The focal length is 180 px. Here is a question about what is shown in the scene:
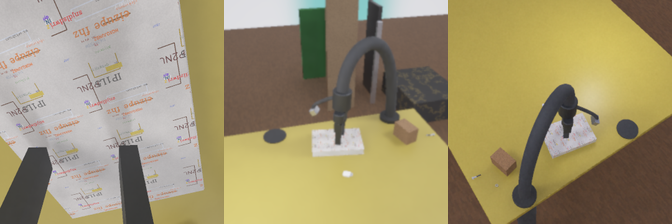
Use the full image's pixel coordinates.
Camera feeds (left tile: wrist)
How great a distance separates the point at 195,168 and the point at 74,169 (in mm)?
100

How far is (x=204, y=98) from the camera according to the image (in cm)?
14.9

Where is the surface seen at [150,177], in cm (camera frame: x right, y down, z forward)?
(3.3, 5.6, 16.0)

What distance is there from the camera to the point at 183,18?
0.117m

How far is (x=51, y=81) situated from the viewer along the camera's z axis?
0.110m

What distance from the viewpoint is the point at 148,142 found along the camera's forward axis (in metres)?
0.139

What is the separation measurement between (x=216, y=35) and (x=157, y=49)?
0.167 ft

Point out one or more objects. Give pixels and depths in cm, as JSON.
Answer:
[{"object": "book", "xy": [77, 88], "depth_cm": 11.3}]

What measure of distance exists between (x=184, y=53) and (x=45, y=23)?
0.077 meters

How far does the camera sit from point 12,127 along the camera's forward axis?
4.97 inches

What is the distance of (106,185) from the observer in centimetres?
16.4

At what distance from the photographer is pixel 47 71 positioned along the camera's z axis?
0.349 feet

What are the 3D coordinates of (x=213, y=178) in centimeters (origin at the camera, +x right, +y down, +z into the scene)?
(10.8, 7.1, 20.2)

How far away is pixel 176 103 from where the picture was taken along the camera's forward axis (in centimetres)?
12.2
